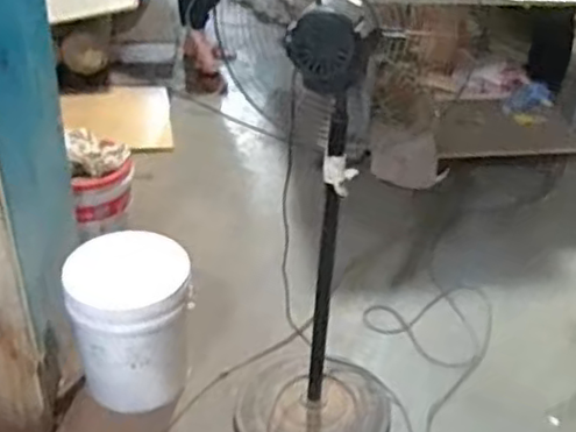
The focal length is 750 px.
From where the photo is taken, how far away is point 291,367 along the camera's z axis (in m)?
1.938

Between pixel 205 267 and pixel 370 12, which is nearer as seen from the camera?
pixel 370 12

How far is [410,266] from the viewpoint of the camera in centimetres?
247.2

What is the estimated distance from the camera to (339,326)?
83.59 inches

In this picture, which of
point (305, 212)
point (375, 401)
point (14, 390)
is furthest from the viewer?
point (305, 212)

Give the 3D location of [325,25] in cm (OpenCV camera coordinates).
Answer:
(6.5, -32.4, 129.0)

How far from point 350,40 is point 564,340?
1296mm

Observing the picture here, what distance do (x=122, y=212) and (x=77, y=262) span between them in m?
0.477

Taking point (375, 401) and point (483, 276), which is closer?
point (375, 401)

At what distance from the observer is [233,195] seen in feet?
8.060

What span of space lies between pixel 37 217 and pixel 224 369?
0.614 metres

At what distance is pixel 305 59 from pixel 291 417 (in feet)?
3.068

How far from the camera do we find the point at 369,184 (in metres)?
2.707

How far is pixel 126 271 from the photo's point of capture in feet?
5.725

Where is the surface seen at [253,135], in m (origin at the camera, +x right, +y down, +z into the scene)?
(-0.130, -0.305, 2.905)

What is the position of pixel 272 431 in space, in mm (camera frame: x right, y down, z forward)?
(-36, 524, 1831)

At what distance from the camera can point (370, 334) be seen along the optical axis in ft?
6.982

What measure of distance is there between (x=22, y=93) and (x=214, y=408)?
2.819 ft

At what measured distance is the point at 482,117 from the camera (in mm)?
2874

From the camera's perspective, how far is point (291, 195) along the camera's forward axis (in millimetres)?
2191

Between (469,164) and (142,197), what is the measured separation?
1.225 meters

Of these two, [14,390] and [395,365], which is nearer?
[14,390]

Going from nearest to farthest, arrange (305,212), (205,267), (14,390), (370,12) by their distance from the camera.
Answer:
(370,12) < (14,390) < (305,212) < (205,267)
